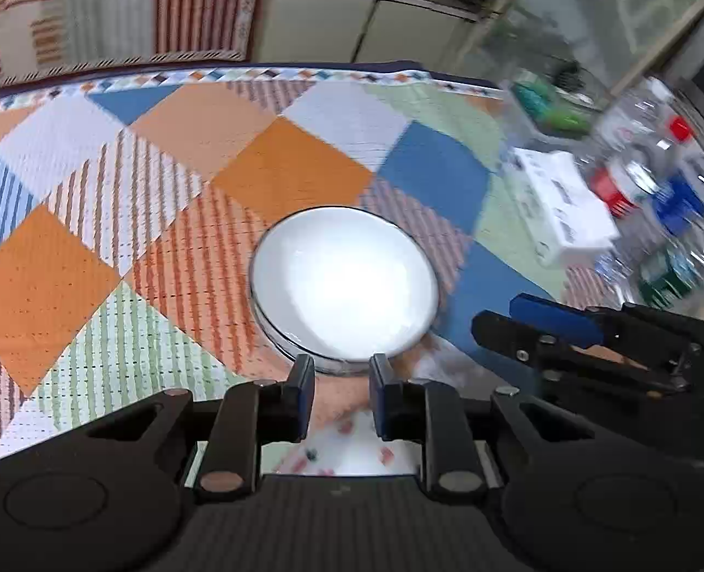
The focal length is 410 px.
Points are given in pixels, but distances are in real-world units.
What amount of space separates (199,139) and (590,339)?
37.4cm

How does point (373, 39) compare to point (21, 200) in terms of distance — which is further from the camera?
point (373, 39)

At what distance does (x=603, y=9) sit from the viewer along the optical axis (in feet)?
4.38

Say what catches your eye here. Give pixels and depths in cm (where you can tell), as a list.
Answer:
- checked tablecloth [115,216]: 30.7 cm
- white bowl [345,280]

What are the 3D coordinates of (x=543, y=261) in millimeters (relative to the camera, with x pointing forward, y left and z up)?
(413, -211, 26)

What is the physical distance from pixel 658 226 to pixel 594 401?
1.125 feet

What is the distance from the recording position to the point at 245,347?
296 mm

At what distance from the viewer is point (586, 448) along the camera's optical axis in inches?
2.54

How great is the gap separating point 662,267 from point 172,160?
0.51 m

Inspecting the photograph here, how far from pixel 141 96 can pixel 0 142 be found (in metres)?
0.18

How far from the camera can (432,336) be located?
345 millimetres

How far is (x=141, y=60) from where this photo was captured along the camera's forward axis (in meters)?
0.96

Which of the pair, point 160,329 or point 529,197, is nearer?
point 160,329

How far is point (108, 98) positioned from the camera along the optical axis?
14.14 inches

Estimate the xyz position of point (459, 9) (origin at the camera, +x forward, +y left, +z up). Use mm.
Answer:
(1094, -368, 914)

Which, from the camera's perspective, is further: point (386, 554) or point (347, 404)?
point (347, 404)

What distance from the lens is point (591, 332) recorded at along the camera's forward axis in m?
0.17

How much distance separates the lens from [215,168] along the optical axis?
0.36 metres
